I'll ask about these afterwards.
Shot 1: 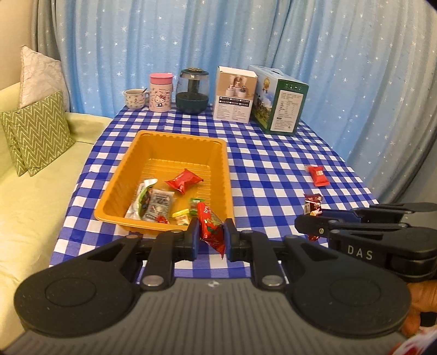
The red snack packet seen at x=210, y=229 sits 13.8 cm from the camera.
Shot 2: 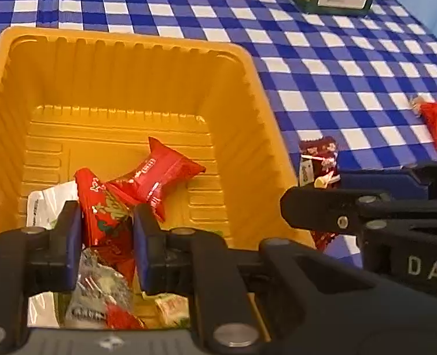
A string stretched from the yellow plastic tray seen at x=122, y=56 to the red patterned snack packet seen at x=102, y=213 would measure 23.5 cm.
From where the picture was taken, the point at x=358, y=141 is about 44.1 cm away.
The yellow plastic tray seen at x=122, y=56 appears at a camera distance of 34.6 cm.
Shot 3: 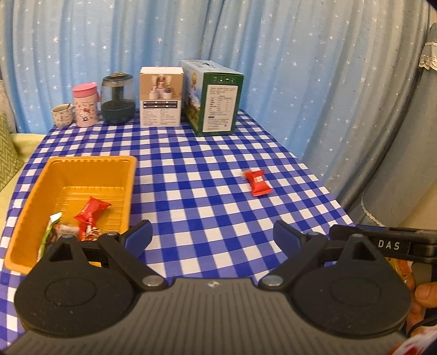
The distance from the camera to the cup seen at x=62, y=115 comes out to 55.3 cm.
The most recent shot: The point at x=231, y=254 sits 33.6 cm from the camera.
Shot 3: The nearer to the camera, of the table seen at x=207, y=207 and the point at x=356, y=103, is the table seen at x=207, y=207.
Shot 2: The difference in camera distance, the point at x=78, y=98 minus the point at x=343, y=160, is -5.8 cm.
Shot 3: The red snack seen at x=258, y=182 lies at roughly 46.5 cm from the camera.
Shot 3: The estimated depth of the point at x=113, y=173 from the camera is 39.9 cm.
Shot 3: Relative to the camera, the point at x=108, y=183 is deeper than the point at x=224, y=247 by 6.2 cm.
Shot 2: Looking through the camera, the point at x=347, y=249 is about 35.0 cm away.
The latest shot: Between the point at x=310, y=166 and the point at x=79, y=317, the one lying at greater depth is the point at x=310, y=166.
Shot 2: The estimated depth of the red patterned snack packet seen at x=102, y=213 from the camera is 14.5 cm.
